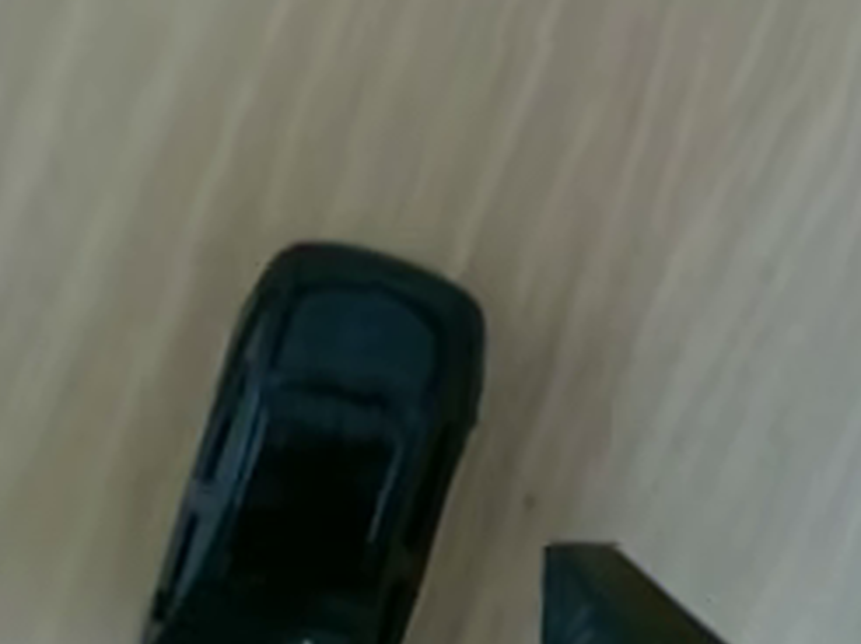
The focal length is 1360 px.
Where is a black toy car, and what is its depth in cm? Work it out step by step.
Pixel: (306, 544)
Edge pixels: (179, 511), (419, 589)
Apparent size = sqrt((419 - 179)**2 + (589 - 511)**2) = 252 px
True size ~ 2.7 cm
Depth = focal length * true size / apparent size = 1360 * 2.7 / 252 = 14.6 cm
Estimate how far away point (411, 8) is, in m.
0.17
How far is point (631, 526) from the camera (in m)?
0.17
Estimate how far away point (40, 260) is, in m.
0.17
